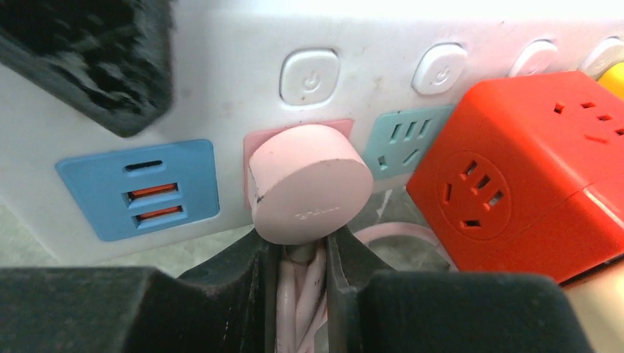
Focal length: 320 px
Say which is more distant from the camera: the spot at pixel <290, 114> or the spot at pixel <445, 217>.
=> The spot at pixel <445, 217>.
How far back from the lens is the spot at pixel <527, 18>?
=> 9.4 centimeters.
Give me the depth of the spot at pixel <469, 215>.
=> 11.0 centimeters.
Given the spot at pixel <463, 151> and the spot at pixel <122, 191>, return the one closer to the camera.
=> The spot at pixel <122, 191>.
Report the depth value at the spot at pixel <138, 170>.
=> 8.0 centimeters.
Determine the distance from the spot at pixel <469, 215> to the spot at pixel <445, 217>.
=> 1.2 centimeters.
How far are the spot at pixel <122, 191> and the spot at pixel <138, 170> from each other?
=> 0.7 centimeters.
